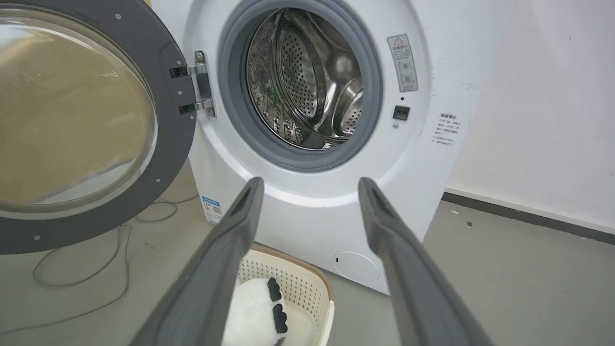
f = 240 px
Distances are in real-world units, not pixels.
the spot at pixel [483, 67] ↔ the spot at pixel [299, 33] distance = 59.9 cm
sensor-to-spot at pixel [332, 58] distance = 73.4 cm
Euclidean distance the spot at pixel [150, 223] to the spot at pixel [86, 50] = 64.4 cm
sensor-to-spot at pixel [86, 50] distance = 32.2 cm
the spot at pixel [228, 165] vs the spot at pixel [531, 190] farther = the spot at pixel [531, 190]
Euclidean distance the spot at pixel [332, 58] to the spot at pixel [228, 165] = 46.2 cm
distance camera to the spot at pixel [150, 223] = 81.1 cm
